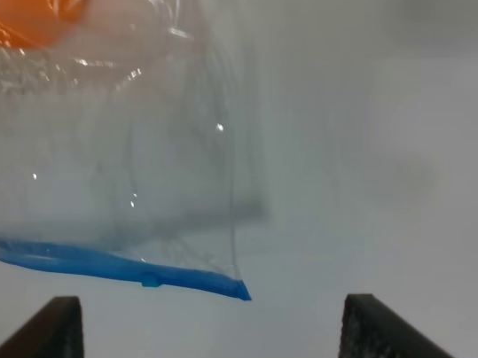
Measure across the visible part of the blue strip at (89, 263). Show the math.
Physical span ≈ 1.4 cm
Opposite edges: (88, 275), (92, 250)
Span in the image = √((92 − 88)² + (275 − 250)²) = 25 px
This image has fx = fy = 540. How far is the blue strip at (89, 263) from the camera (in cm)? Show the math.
Depth = focal length × physical span / span in the image = 540 × 1.4 / 25 = 30.2 cm
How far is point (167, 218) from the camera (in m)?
0.262
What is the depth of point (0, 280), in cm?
34.5
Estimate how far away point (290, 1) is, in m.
0.219
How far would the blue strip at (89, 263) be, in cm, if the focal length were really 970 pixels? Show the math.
Depth = focal length × physical span / span in the image = 970 × 1.4 / 25 = 54.3 cm
